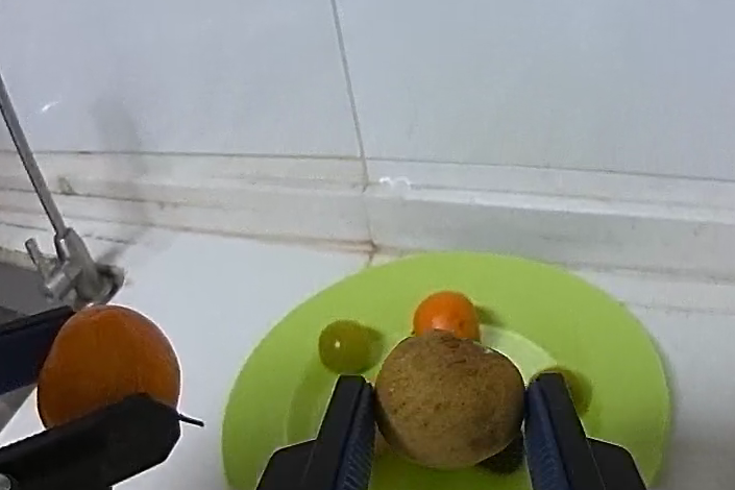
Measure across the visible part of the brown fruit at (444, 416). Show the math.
Physical size ~ 2.5 cm
Endpoints: (437, 469), (457, 336)
Size in pixels = sqrt((457 - 437)**2 + (469 - 336)**2) = 134 px
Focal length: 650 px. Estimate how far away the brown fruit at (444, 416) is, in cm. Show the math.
Depth = focal length * physical size / size in pixels = 650 * 2.5 / 134 = 12.1 cm
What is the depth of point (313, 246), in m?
0.451
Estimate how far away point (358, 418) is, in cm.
10.4
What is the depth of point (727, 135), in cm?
33.8
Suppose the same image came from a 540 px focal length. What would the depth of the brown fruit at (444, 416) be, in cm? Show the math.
Depth = focal length * physical size / size in pixels = 540 * 2.5 / 134 = 10.1 cm
